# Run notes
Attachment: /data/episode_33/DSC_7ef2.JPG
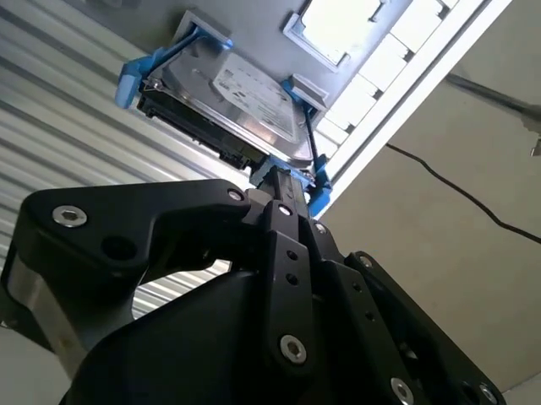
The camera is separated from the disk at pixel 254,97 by 21 cm.
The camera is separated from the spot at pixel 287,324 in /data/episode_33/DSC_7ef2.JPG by 7 cm.
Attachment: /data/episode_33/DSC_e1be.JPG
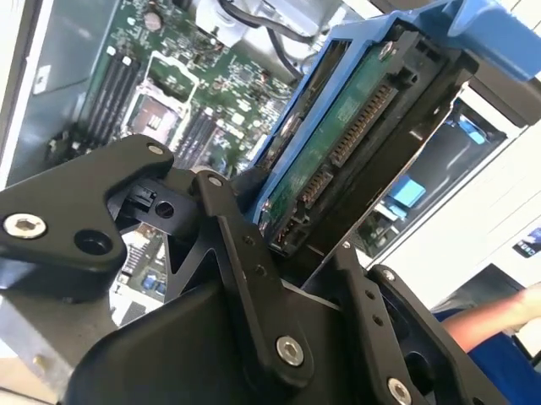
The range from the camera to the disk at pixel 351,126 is 10 cm.
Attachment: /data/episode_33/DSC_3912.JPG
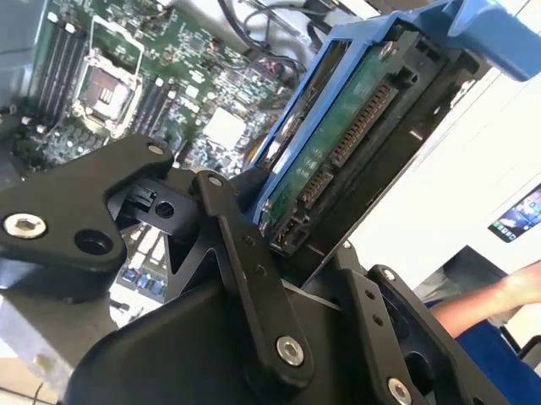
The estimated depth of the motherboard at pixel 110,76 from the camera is 43 cm.
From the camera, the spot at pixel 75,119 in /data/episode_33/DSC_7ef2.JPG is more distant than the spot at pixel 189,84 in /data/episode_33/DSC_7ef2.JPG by 15 cm.
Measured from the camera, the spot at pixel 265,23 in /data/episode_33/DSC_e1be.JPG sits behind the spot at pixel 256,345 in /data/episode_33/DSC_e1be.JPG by 25 cm.
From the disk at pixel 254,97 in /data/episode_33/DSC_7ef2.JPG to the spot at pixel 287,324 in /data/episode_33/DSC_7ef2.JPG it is 17 cm.
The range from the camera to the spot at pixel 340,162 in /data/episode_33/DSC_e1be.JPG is 10 cm.
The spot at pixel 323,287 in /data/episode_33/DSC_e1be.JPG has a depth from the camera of 11 cm.
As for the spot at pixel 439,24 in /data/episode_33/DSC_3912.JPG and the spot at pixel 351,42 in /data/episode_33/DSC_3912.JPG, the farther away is the spot at pixel 351,42 in /data/episode_33/DSC_3912.JPG.
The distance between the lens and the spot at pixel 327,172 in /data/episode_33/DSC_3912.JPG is 10 cm.
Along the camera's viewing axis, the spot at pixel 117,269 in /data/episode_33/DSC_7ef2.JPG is 6 cm out.
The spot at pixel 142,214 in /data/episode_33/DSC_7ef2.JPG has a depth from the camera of 8 cm.
